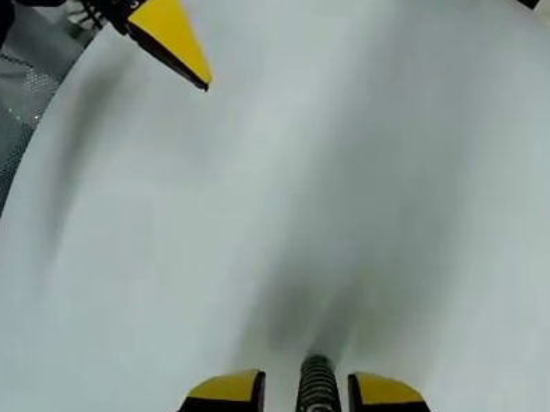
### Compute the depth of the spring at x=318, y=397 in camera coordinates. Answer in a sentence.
The distance from the camera to the spring at x=318, y=397 is 3.1 in.

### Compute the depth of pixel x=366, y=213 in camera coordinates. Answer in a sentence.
The distance from the camera to pixel x=366, y=213 is 5.6 in.

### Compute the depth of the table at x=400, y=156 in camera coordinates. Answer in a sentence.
The distance from the camera to the table at x=400, y=156 is 5.8 in.

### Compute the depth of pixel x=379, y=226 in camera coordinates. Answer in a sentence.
The distance from the camera to pixel x=379, y=226 is 5.5 in.

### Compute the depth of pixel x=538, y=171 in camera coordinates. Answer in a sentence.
The distance from the camera to pixel x=538, y=171 is 5.4 in.

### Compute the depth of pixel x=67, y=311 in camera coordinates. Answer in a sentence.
The distance from the camera to pixel x=67, y=311 is 5.8 in.

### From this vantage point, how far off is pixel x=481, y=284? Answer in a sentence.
Seen from the camera, pixel x=481, y=284 lies at a depth of 4.9 in.

